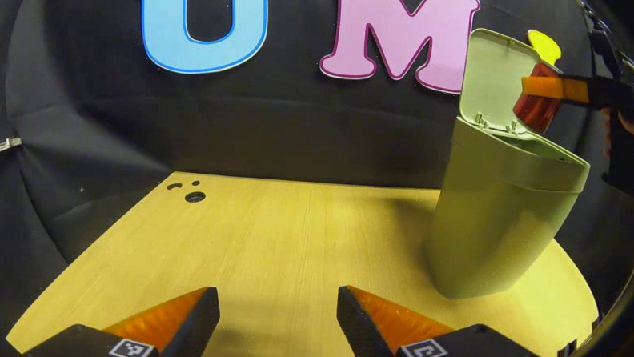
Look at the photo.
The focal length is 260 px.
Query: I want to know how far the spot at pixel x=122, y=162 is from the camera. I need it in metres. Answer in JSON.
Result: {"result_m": 0.613}
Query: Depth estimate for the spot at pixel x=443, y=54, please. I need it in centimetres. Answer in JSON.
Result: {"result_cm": 45.7}
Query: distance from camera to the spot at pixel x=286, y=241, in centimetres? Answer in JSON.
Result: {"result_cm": 48.7}
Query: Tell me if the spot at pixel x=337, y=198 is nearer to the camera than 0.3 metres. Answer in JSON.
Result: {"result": false}
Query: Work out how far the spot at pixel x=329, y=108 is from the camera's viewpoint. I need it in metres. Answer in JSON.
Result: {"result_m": 0.547}
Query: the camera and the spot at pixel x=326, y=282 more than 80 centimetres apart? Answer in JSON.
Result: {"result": false}
